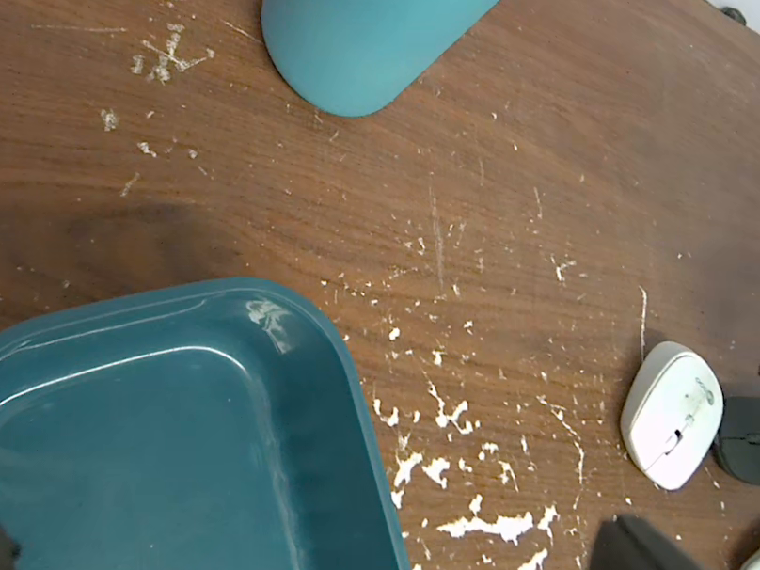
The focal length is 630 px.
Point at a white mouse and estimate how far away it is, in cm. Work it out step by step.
Location: (672, 408)
Opposite edges: (640, 468), (703, 359)
Span in pixels = sqrt((703 - 640)**2 + (468 - 359)**2) = 126 px
True span ~ 8.5 cm
Distance from the camera = focal length * true span / span in pixels = 630 * 8.5 / 126 = 42.5 cm
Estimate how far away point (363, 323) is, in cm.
34.5
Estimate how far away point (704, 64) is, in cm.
62.3
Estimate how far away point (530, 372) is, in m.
0.394
